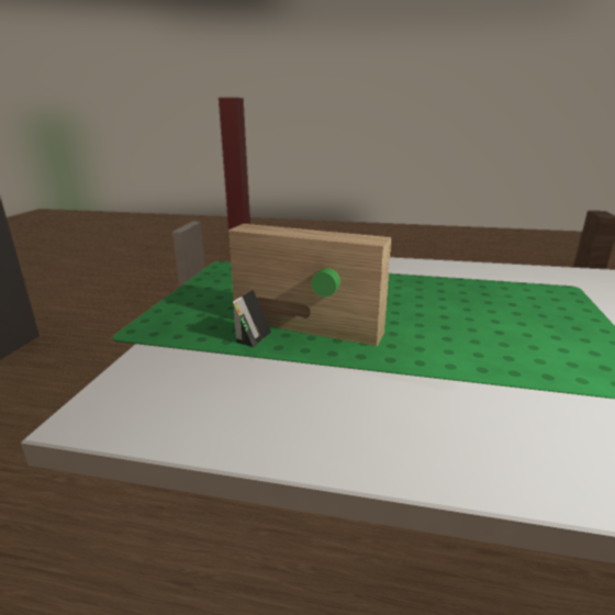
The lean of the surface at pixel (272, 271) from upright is 0 deg.
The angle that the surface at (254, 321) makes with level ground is 66 deg.
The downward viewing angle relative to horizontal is 24 deg.
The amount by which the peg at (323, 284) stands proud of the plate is 14 mm.
